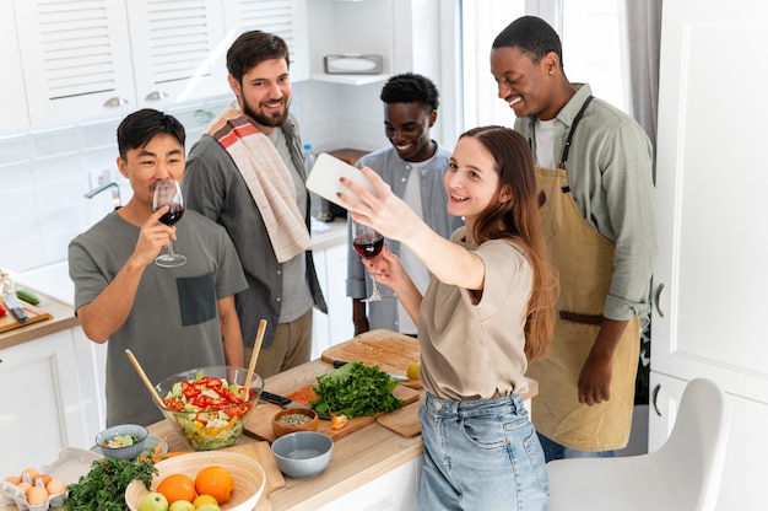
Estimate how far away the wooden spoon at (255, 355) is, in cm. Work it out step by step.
Opposite edges: (264, 319), (244, 399)
Physical size across the line of sight ≈ 18.2 cm
Size in the image = √((264 − 244)² + (399 − 319)²) = 82 px
Focal length ≈ 950 px
Depth = focal length × physical size ÷ size in the image = 950 × 18.2 ÷ 82 = 210.9 cm
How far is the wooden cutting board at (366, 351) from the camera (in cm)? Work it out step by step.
Opposite edges: (334, 345), (417, 363)
Physical size across the line of sight ≈ 22.7 cm
Size in the image = √((417 − 334)² + (363 − 345)²) = 85 px
Depth = focal length × physical size ÷ size in the image = 950 × 22.7 ÷ 85 = 253.7 cm
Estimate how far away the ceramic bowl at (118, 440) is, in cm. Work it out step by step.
Opposite edges: (95, 437), (147, 437)
Physical size across the line of sight ≈ 10.7 cm
Size in the image = 147 − 95 = 52 px
Depth = focal length × physical size ÷ size in the image = 950 × 10.7 ÷ 52 = 195.5 cm
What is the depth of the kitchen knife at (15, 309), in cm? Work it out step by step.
Opposite edges: (5, 295), (26, 322)
Physical size across the line of sight ≈ 11.5 cm
Size in the image = √((26 − 5)² + (322 − 295)²) = 34 px
Depth = focal length × physical size ÷ size in the image = 950 × 11.5 ÷ 34 = 321.3 cm
